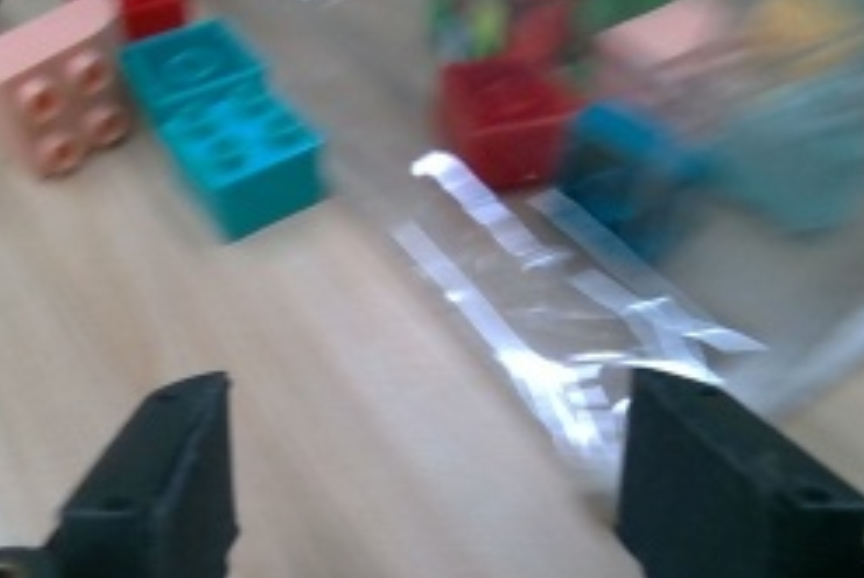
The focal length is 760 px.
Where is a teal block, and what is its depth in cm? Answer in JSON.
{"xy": [239, 141], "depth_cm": 18.9}
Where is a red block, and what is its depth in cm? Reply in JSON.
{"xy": [505, 113], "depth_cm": 19.8}
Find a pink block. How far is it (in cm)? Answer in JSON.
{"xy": [40, 71], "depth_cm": 19.5}
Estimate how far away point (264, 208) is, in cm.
19.8
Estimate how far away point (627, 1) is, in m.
0.205
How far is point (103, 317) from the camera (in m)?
0.186
